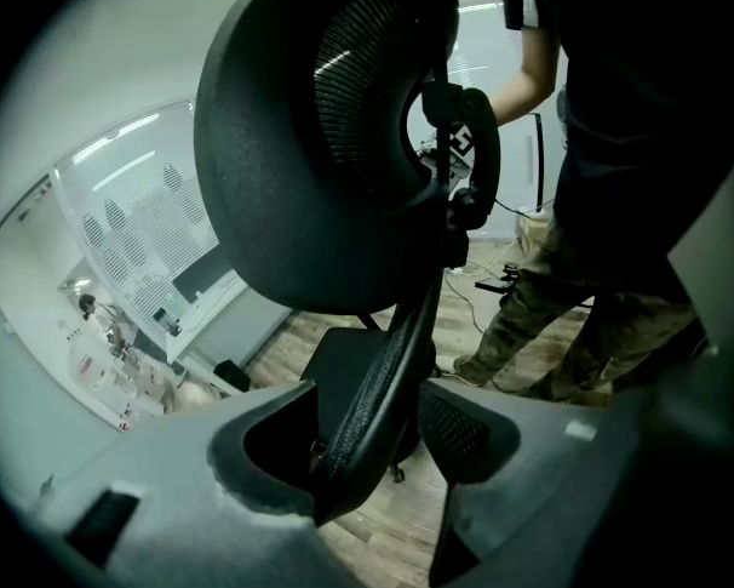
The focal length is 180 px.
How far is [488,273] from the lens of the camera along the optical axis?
56.37 inches

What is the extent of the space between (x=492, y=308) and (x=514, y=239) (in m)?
1.080

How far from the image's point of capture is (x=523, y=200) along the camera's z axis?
1340 mm

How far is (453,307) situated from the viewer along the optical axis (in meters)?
1.320

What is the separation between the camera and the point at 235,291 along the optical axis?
0.991 metres

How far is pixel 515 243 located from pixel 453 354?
4.865 feet

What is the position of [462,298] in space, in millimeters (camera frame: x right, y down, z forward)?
(747, 39, 1343)

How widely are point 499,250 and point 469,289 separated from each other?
679 millimetres

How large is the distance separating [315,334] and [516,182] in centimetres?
238.9

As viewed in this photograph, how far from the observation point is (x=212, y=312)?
0.884 metres

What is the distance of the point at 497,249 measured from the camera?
5.321 ft

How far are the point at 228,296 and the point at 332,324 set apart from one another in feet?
2.986

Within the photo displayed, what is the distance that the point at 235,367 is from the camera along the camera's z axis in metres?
1.293

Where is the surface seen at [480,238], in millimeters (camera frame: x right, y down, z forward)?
(1293, -637, 1847)

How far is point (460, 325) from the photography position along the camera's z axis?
118.2cm

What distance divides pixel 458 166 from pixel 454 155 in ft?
0.074

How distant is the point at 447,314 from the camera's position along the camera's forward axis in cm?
129.3

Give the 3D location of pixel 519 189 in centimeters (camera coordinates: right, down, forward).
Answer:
(145.7, -99.9, 130.8)
